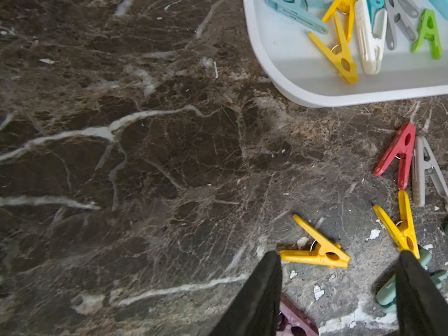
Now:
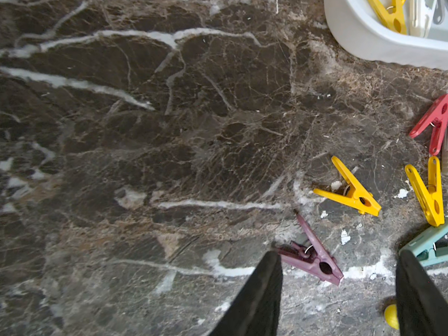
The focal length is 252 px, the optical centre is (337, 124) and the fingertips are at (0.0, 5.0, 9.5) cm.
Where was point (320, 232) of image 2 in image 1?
[292, 293]
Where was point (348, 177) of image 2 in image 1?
[312, 234]
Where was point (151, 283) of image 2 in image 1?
out of view
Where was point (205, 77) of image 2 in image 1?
[149, 163]
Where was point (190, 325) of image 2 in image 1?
out of view
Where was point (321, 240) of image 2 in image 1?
[293, 301]
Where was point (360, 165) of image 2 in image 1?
[326, 215]
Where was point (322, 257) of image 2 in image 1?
[293, 322]
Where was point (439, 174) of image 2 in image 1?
[409, 209]
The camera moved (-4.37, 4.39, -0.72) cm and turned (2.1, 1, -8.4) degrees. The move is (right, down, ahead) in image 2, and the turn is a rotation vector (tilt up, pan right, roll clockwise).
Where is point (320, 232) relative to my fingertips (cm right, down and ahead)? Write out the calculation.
Same point in image 1: (292, 293)
Lens distortion: small
Corrected for the turn = (292, 293) rotated by (-2.1, -1, 8.4) degrees = (261, 298)
Disparity in y = 298 - 232 = 66 px
Pixels from centre = 298 - 124 = 174 px
Depth = (focal length * move down - pixels from centre * move ahead) / disparity = (252 * 4.39 - 174 * (-0.72)) / 66 = (1106.28 - (-125.28)) / 66 = 1231.56 / 66 = 18.7 cm
Right of the camera: about -1.2 cm
Down from the camera: about 7.6 cm
Offset = (right, down, depth) - fingertips = (-1.2, 7.6, 18.7) - (0.0, 5.0, 9.5) = (-1.2, 2.6, 9.2) cm
If I closed now, would that point be between the fingertips? no
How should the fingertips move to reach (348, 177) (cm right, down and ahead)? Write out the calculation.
Same point in image 1: (312, 234)
Lens distortion: small
Corrected for the turn = (312, 234) rotated by (-2.1, -1, 8.4) degrees = (290, 240)
Disparity in y = 240 - 177 = 63 px
Pixels from centre = 240 - 124 = 116 px
Depth = (focal length * move down - pixels from centre * move ahead) / disparity = (252 * 4.39 - 116 * (-0.72)) / 63 = (1106.28 - (-83.52)) / 63 = 1189.8 / 63 = 18.9 cm
Right of the camera: about 0.8 cm
Down from the camera: about 3.7 cm
Offset = (right, down, depth) - fingertips = (0.8, 3.7, 18.9) - (0.0, 5.0, 9.5) = (0.8, -1.3, 9.4) cm
If I closed now, would that point be between the fingertips? no
